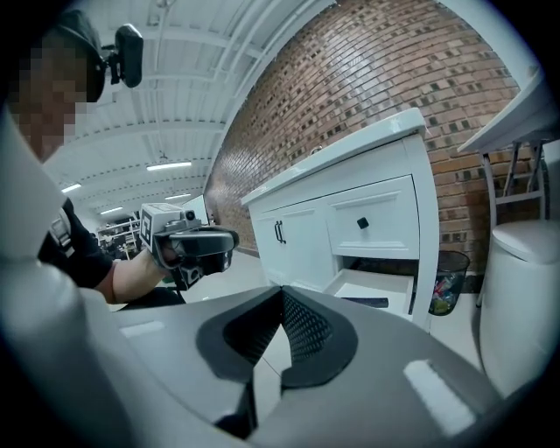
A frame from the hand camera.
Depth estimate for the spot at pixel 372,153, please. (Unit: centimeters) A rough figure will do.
Roughly 29 cm.
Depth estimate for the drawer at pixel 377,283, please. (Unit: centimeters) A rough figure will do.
Roughly 37 cm.
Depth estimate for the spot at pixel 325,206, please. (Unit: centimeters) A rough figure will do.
Roughly 46 cm.
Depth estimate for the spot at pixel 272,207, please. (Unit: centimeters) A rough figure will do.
Roughly 71 cm.
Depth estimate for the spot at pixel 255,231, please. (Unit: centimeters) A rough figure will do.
Roughly 94 cm.
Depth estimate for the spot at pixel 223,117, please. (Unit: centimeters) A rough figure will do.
Roughly 218 cm.
